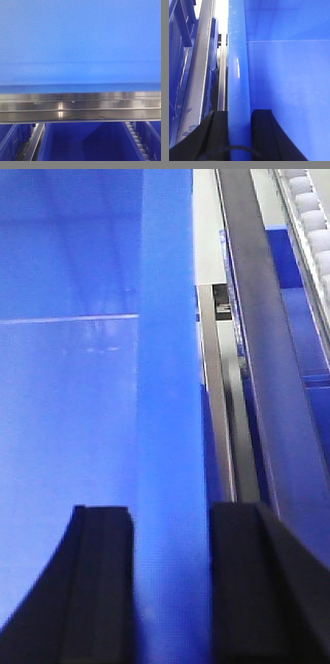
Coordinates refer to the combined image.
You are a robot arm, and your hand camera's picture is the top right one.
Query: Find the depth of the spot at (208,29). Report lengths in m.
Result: approximately 0.416 m
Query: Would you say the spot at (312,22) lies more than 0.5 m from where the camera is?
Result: no
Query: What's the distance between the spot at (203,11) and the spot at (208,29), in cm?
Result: approximately 8.2 cm
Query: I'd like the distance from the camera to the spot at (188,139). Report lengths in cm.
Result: approximately 7.7 cm
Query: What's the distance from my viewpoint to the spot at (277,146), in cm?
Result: approximately 7.6 cm
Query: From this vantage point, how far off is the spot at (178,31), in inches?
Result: approximately 12.6 in
